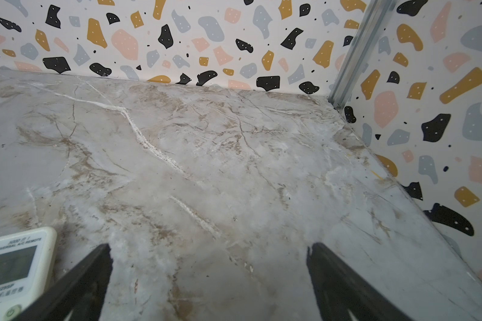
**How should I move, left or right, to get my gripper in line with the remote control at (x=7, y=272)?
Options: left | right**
left

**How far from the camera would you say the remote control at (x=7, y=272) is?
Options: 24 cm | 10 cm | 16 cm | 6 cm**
16 cm

